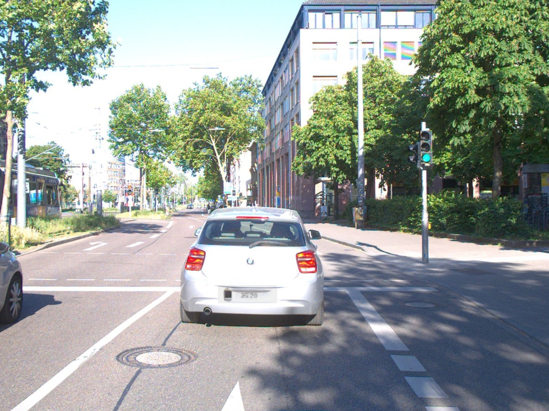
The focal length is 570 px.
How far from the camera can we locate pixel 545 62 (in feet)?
70.7

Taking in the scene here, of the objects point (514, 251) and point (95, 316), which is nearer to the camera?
point (95, 316)

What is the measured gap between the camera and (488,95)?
72.9 feet

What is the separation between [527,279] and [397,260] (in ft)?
15.4

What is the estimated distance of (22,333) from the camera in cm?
644

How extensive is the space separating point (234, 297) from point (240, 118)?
71.9m

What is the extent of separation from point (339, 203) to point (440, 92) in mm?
37413

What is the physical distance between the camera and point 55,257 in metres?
15.3

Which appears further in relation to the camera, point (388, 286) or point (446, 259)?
point (446, 259)

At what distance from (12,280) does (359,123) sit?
2857 cm

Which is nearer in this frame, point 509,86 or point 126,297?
point 126,297

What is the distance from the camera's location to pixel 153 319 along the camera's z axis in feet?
23.7

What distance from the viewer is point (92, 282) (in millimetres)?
10688

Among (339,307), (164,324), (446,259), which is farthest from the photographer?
(446,259)

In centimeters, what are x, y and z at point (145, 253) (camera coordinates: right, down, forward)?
(-381, 137, 1685)

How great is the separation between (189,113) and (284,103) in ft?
46.8

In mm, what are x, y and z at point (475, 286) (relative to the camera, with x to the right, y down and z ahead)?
(3654, 1412, 10525)

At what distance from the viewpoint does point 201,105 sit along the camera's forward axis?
7622 centimetres

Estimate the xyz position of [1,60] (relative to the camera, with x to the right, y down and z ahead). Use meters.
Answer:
(-8.94, -4.55, 18.56)

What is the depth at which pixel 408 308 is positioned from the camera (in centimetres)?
845

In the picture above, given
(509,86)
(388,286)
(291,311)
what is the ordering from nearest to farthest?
(291,311)
(388,286)
(509,86)

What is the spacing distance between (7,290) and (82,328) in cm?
96

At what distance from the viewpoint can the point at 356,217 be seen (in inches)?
1332
